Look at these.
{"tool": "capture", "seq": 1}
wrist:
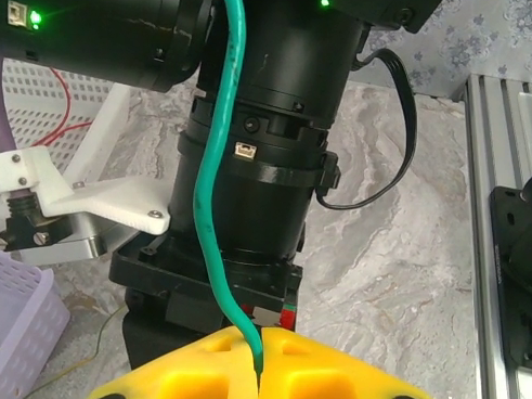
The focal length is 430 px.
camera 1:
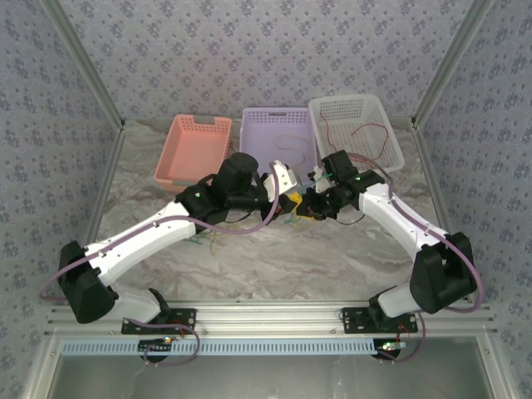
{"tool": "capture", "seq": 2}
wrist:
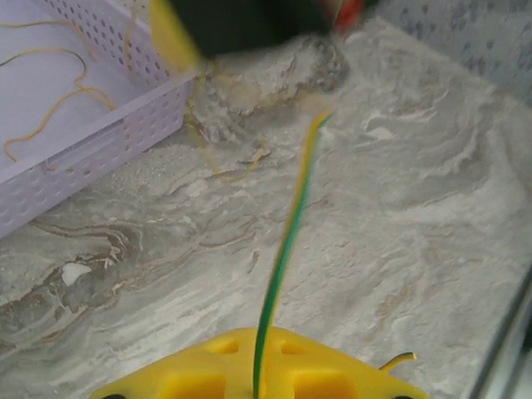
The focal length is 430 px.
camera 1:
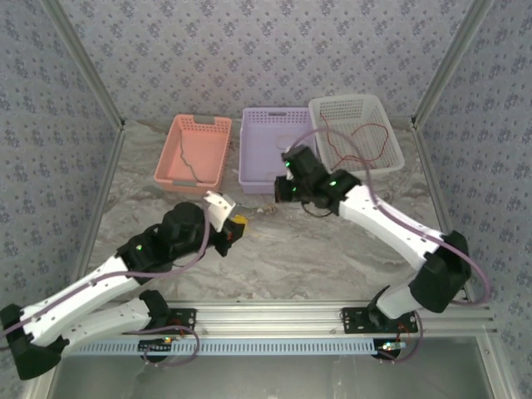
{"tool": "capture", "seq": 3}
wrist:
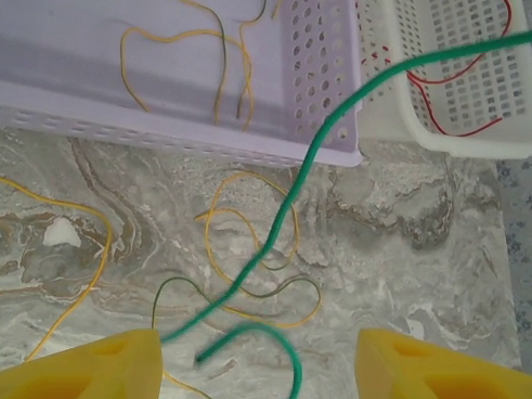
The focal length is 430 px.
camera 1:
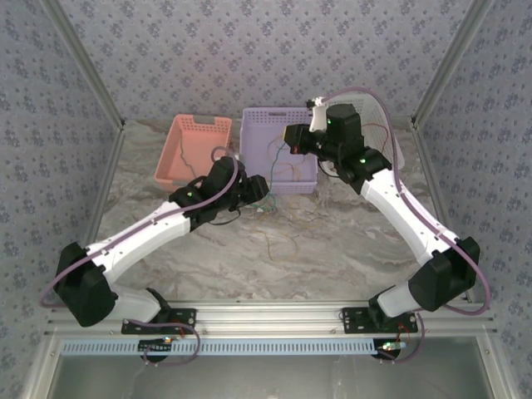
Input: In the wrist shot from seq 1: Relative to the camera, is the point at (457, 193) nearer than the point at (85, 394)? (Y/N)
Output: N
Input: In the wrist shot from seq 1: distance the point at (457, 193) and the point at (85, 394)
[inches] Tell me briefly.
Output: roughly 16.5 inches
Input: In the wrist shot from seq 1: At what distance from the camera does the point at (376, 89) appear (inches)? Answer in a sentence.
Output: It's roughly 23.1 inches from the lens.
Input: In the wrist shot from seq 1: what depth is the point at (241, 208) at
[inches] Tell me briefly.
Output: Roughly 6.1 inches.
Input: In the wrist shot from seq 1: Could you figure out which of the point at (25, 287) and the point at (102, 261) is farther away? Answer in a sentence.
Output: I'd go with the point at (102, 261).
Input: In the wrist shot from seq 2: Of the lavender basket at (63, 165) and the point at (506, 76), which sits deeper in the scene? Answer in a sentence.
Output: The point at (506, 76) is more distant.
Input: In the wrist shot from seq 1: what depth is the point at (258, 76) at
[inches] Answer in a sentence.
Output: The camera is 5.6 inches from the point at (258, 76).
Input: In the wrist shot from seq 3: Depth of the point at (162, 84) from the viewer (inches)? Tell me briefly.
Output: Approximately 12.2 inches.
